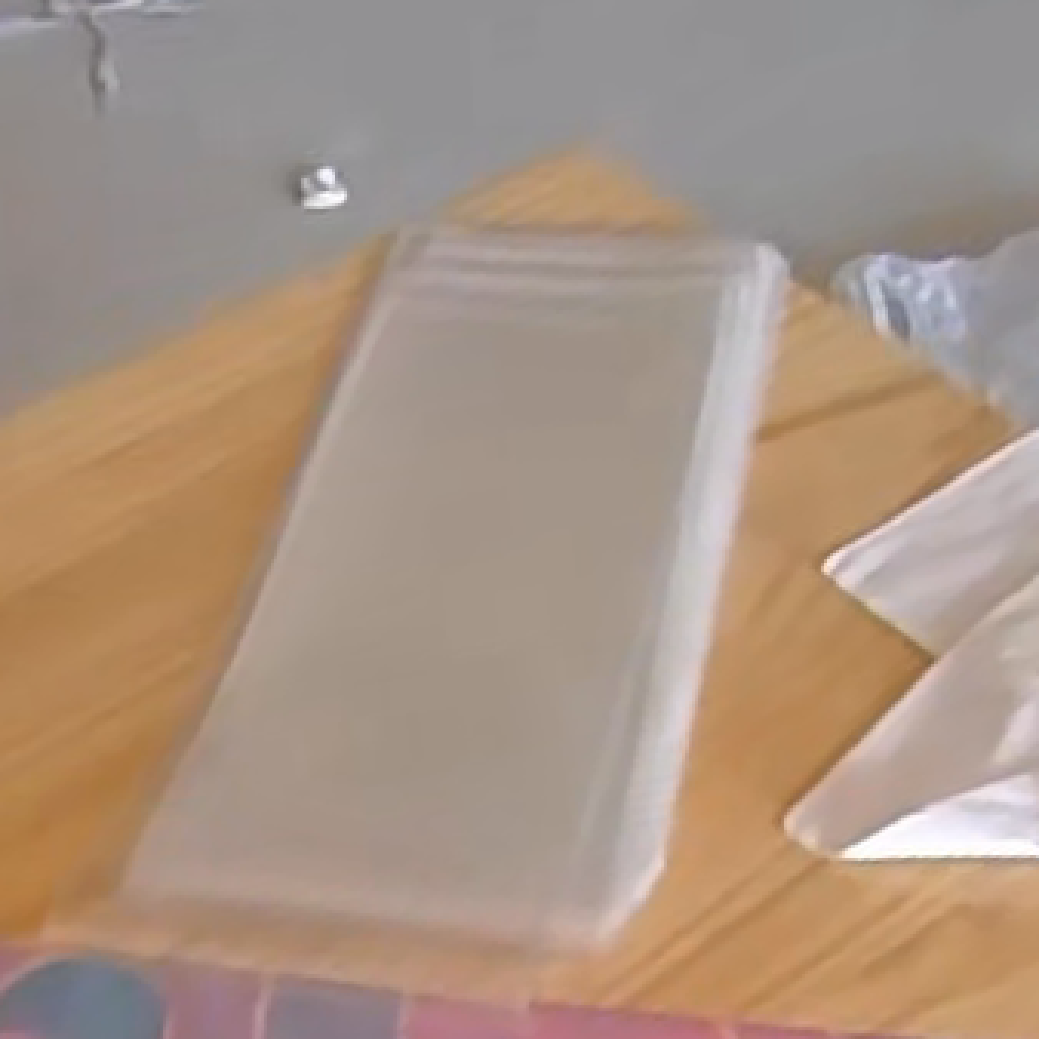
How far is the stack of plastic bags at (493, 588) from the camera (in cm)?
69.8
